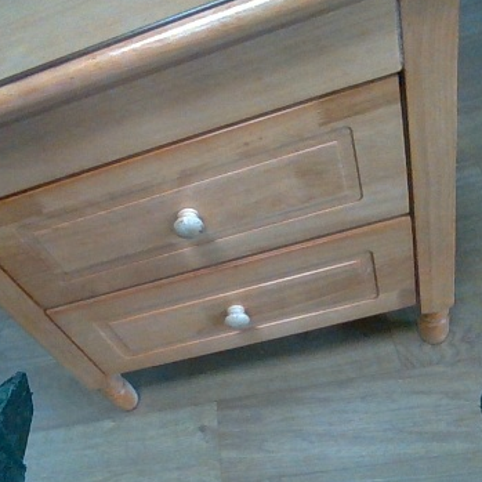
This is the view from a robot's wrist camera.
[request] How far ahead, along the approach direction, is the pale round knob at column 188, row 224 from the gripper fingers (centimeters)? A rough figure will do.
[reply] 33 centimeters in the pointing direction.
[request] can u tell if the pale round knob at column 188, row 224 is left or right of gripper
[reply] Hmm, left.
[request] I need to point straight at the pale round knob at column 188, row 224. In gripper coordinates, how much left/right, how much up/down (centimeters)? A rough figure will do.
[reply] Move the gripper 2 centimeters left and 13 centimeters down.
